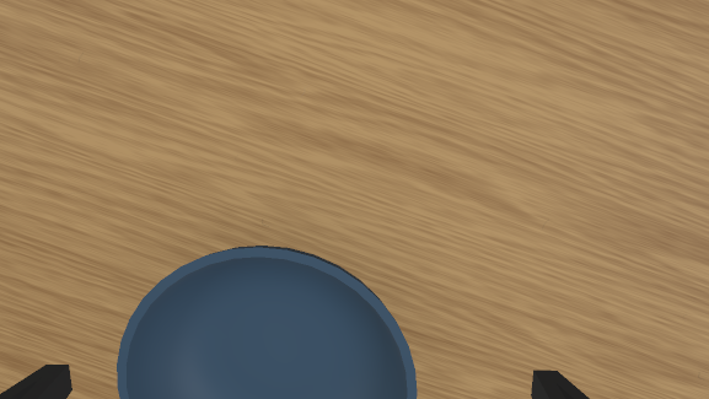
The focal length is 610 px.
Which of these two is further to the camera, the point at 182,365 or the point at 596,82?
the point at 182,365

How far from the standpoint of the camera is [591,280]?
0.206m

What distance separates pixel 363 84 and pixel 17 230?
129mm

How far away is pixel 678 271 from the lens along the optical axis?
8.01 inches

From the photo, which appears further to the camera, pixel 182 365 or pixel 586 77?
pixel 182 365

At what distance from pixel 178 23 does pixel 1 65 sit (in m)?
0.060

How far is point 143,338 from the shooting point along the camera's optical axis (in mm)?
196

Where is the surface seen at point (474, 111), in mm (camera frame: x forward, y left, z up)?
(193, -38, 28)

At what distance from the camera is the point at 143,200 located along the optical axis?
20.5 cm

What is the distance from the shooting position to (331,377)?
0.705 ft

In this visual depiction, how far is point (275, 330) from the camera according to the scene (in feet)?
0.693

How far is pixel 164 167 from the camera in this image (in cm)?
20.2

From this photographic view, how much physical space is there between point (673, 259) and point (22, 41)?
0.223 meters

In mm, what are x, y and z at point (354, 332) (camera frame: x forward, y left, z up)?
(208, 0, -45)

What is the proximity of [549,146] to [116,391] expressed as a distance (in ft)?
0.578

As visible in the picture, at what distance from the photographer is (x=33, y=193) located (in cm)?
20.6

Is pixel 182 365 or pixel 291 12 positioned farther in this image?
pixel 182 365

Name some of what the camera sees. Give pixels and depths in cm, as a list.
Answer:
- bowl (264, 343): 21.3 cm
